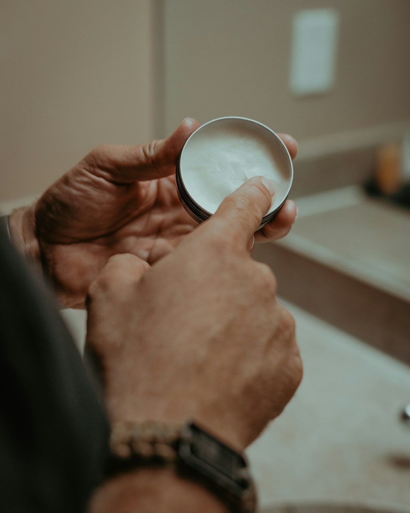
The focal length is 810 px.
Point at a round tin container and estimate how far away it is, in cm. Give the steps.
Position in the image: (224, 158)
Edges: (176, 178), (287, 149)
Size in the image = √((287 − 176)² + (178 − 149)²) = 115 px
Physical size ≈ 7.7 cm
Distance = focal length × physical size ÷ size in the image = 810 × 7.7 ÷ 115 = 54.2 cm
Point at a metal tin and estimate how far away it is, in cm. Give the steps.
Position in the image: (273, 147)
Edges: (178, 188), (284, 145)
Size in the image = √((284 − 178)² + (188 − 145)²) = 114 px
Physical size ≈ 7.7 cm
Distance = focal length × physical size ÷ size in the image = 810 × 7.7 ÷ 114 = 54.7 cm
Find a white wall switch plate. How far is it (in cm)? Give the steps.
Position in the image: (313, 51)
Edges: (308, 94), (319, 8)
Size in the image = √((319 − 308)² + (94 − 8)²) = 87 px
Physical size ≈ 9.7 cm
Distance = focal length × physical size ÷ size in the image = 810 × 9.7 ÷ 87 = 90.3 cm
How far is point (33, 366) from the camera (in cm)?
37.6
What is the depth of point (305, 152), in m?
0.96
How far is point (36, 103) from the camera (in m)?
0.77
